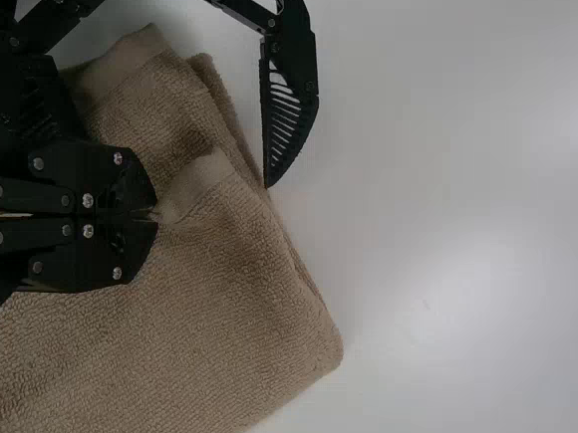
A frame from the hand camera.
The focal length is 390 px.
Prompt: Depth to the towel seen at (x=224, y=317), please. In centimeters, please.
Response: roughly 23.6cm

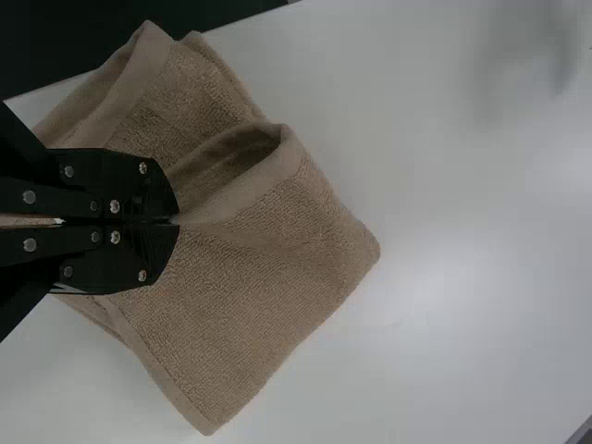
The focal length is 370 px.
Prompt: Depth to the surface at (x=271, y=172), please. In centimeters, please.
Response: roughly 23.1cm

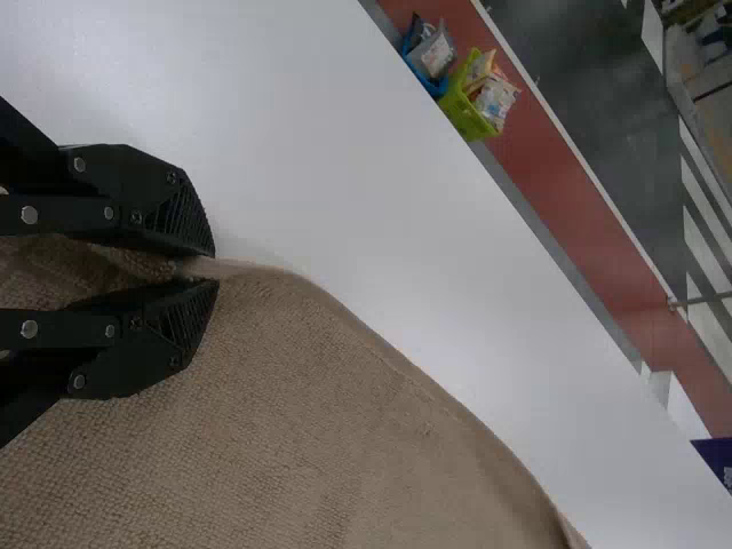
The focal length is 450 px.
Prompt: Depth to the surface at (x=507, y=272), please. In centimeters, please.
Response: roughly 36.4cm

